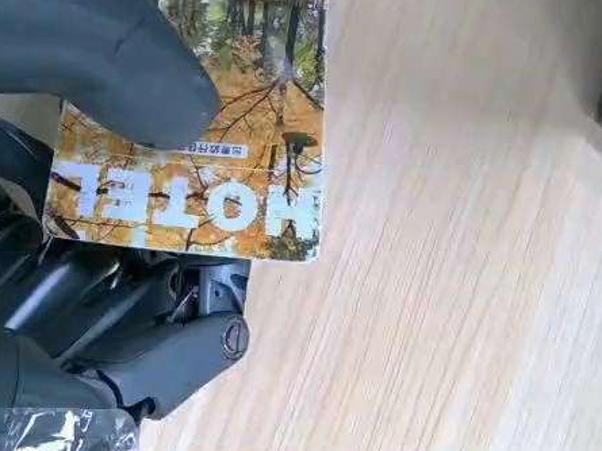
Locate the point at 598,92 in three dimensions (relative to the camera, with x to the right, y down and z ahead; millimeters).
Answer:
(132, -61, 289)

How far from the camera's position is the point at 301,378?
195 mm

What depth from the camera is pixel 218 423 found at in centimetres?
17.7

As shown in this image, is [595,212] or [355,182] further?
[595,212]

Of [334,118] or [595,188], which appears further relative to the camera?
[595,188]

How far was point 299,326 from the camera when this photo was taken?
19.3 centimetres

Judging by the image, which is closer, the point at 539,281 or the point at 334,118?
the point at 334,118

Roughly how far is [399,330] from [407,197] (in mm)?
48

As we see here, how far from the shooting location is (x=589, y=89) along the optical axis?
0.285 metres

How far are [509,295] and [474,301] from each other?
2.2cm

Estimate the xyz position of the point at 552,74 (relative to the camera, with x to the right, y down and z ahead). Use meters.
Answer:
(0.105, -0.064, 0.267)

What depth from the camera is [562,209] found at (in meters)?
0.279

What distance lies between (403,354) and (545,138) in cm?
11.5

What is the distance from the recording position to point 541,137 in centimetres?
26.6

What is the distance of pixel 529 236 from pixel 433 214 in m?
0.060

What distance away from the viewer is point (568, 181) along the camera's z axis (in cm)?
28.1

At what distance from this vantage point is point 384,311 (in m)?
0.216

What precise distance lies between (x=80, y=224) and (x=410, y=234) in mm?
139

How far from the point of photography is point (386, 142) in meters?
0.211

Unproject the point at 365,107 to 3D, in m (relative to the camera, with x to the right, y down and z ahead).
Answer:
(0.021, -0.040, 0.204)
